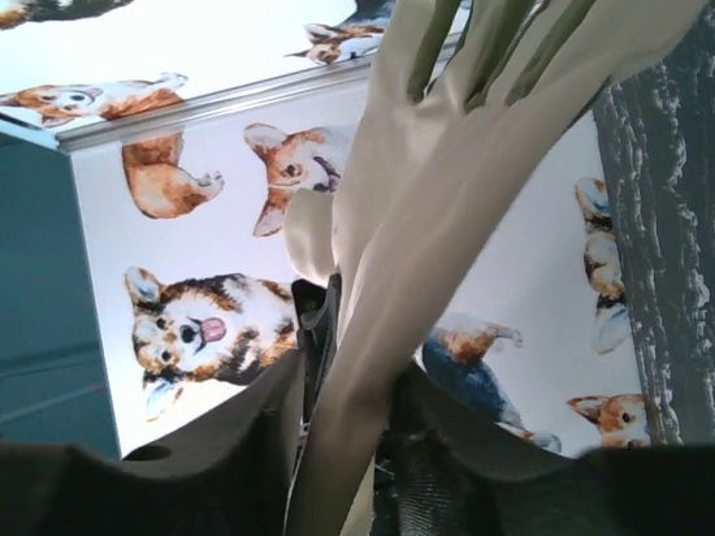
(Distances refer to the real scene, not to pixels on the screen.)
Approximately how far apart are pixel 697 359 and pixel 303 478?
623 mm

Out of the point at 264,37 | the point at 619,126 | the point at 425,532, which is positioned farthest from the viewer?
the point at 264,37

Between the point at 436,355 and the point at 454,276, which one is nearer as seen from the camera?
the point at 454,276

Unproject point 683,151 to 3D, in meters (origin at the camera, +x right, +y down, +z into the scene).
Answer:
(0.350, -0.125, 0.550)

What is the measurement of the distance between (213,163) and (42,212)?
7.094ft

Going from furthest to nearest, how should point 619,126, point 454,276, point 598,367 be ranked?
1. point 598,367
2. point 619,126
3. point 454,276

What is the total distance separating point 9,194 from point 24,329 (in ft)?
2.31

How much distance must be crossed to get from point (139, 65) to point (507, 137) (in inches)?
30.72

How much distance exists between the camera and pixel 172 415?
3.129ft

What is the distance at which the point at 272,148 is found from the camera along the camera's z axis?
931 millimetres

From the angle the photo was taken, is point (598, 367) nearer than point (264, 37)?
No

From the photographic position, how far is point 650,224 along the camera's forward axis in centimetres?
65.8

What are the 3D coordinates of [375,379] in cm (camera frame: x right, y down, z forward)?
(0.4, 2.7, 12.5)

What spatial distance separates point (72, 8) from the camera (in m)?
0.61

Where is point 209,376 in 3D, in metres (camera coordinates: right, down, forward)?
(-0.277, 0.204, 0.945)

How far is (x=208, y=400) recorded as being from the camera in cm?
94.5

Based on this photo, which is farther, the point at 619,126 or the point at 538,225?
the point at 538,225

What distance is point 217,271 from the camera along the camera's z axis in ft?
3.10

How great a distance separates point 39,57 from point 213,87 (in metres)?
0.26

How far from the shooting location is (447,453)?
0.07 m

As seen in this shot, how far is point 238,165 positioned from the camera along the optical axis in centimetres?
93.9

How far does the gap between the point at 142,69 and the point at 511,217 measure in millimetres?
636

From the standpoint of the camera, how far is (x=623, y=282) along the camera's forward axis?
0.79 meters
